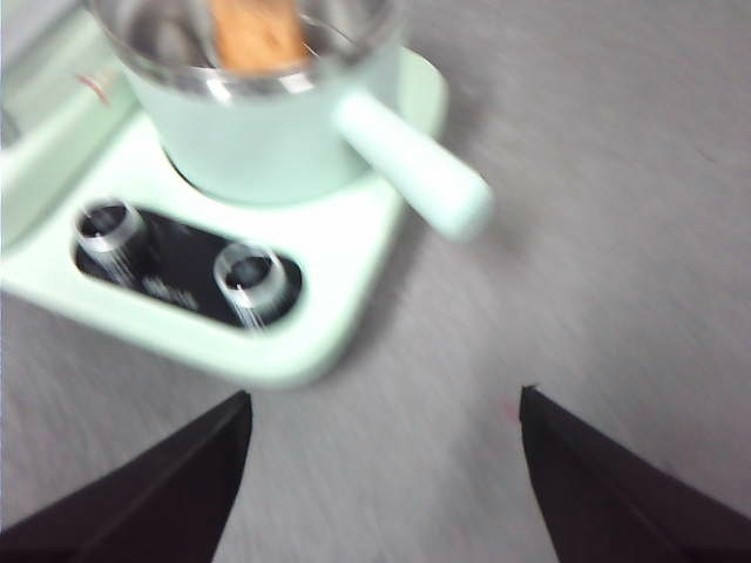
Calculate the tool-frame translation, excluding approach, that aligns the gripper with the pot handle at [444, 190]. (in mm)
Shift 26mm right and 24mm up.
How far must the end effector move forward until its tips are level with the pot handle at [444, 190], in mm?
Approximately 131mm.
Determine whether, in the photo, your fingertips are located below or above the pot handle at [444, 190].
In the photo, the fingertips are below the pot handle at [444, 190].
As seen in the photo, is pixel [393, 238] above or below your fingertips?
In the photo, pixel [393, 238] is above the fingertips.
